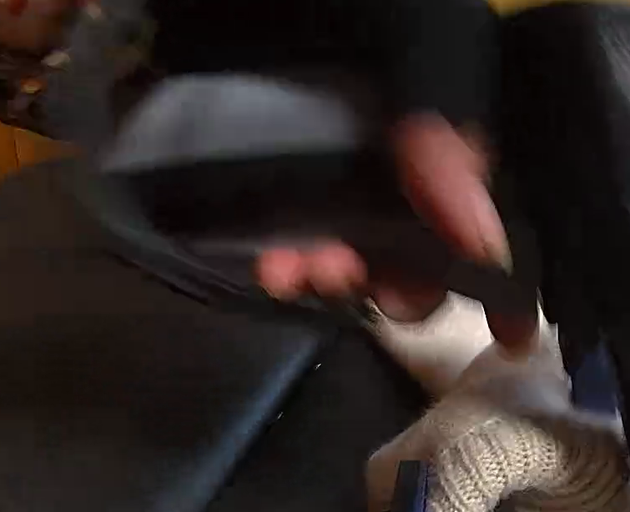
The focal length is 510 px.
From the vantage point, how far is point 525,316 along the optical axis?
0.107 metres

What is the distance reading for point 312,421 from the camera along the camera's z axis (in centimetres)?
27.7

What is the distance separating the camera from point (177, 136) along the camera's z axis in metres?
0.103

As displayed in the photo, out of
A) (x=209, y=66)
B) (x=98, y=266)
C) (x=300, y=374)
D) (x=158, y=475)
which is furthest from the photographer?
(x=98, y=266)

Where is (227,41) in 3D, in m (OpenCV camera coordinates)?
(-0.019, -0.043, 0.096)

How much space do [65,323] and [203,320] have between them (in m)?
0.130

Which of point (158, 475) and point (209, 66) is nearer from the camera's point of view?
point (209, 66)

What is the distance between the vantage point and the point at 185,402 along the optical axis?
0.293 meters

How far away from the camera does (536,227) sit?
0.099m

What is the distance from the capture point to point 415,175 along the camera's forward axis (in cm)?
9.7

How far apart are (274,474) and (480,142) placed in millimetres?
209

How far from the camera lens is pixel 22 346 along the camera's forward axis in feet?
1.206

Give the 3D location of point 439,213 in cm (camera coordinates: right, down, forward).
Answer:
(2.4, -0.8, 9.7)

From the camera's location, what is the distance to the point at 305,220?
0.106m

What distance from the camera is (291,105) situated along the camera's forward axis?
0.098 meters

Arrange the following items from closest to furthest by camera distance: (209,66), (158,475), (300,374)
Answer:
1. (209,66)
2. (158,475)
3. (300,374)

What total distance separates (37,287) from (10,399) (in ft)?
0.554

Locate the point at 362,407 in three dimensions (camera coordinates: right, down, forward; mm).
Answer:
(26, 86, 283)

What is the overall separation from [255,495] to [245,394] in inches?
2.78

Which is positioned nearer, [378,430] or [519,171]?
[519,171]

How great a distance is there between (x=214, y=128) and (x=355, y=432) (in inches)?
8.20
